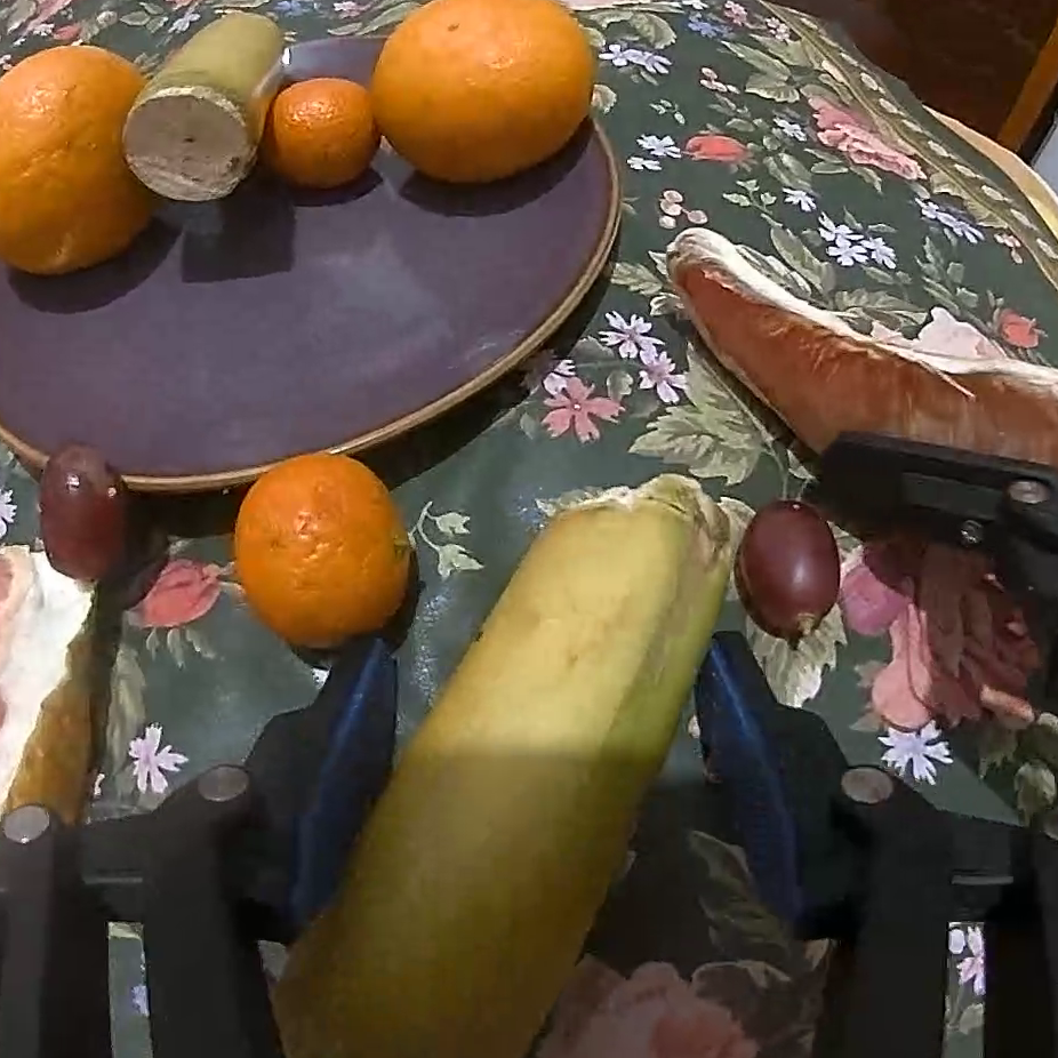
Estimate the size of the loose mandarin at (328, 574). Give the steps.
Physical span ≈ 3.2 cm
Endpoints: (282, 461), (354, 638)
Span in pixels = √((354 − 282)² + (638 − 461)²) = 191 px
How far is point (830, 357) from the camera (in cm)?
13.3
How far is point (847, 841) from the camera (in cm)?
6.8
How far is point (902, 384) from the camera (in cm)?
12.2
